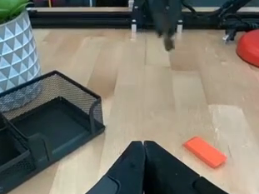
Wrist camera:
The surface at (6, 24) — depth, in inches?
approximately 13.3 in

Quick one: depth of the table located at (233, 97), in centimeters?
approximately 42.2 cm

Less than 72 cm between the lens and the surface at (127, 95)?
yes

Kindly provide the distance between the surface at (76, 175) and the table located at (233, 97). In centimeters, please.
approximately 26.8 cm

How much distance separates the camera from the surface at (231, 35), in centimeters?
approximately 58.5 cm

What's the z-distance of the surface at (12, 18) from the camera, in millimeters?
approximately 355 mm

